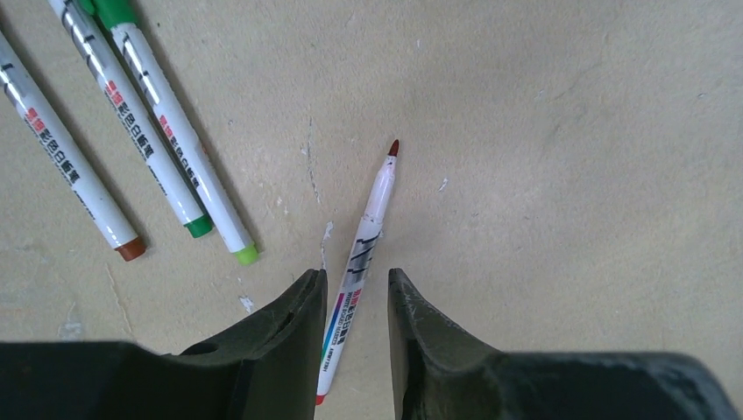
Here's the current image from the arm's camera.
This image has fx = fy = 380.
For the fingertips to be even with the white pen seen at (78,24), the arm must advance 6.0cm.
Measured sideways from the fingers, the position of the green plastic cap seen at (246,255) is 4.9cm left.
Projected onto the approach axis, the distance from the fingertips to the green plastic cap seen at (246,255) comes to 1.4cm.
